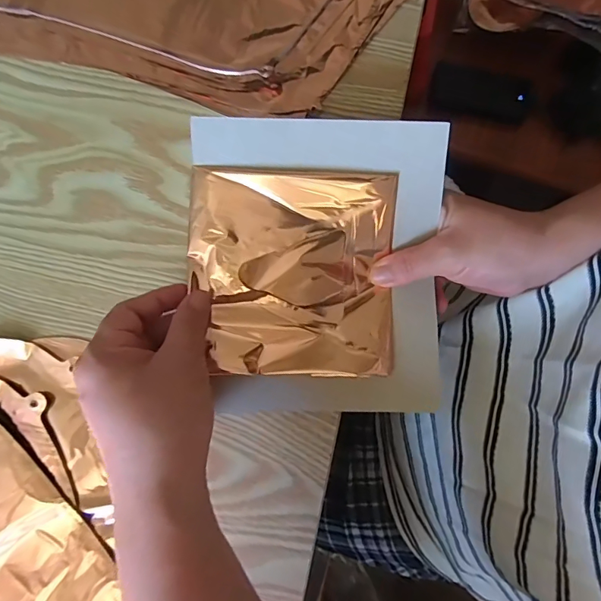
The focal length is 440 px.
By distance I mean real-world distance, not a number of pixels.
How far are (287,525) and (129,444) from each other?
0.135 meters

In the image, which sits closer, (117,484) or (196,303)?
(117,484)

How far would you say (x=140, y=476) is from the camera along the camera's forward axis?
0.212 m

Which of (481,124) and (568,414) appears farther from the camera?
(481,124)

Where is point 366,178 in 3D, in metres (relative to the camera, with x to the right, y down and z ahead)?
(0.043, -0.080, 0.277)

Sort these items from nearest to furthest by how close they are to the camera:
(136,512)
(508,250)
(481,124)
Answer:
(136,512), (508,250), (481,124)

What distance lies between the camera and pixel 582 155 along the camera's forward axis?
0.650 m

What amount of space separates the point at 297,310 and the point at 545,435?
16.5cm

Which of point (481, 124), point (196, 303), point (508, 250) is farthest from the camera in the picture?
point (481, 124)

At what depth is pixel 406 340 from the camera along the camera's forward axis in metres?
0.302

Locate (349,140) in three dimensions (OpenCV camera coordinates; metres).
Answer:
(0.032, -0.104, 0.272)

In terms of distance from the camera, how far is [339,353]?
290mm

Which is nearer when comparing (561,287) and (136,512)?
(136,512)

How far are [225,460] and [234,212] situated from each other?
16.4 centimetres

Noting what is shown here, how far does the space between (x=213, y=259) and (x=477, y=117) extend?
56.1cm

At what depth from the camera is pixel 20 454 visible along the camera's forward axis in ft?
1.030

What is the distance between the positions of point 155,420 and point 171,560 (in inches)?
2.28

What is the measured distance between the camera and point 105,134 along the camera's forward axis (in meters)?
0.347

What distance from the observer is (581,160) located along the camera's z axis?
0.649 m

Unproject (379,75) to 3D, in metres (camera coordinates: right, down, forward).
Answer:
(0.064, -0.183, 0.335)

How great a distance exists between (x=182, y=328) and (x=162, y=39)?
0.250m

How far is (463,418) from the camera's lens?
32.6cm

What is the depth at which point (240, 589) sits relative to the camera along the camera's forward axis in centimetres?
23.3
